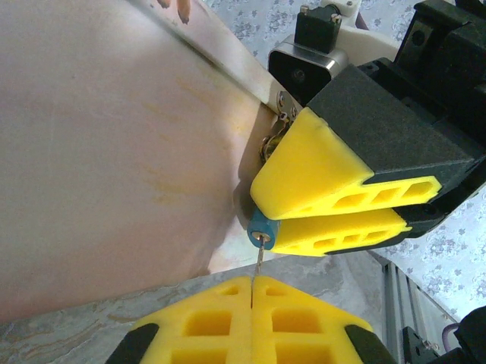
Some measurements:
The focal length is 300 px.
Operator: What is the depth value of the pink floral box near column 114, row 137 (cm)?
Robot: 7.7
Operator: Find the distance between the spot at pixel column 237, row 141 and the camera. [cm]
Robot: 11.9
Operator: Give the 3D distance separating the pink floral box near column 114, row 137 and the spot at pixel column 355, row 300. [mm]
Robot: 439
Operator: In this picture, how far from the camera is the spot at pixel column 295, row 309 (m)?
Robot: 0.071
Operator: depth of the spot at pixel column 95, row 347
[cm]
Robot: 18.2
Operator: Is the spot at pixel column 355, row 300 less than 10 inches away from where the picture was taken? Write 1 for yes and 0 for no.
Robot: 0
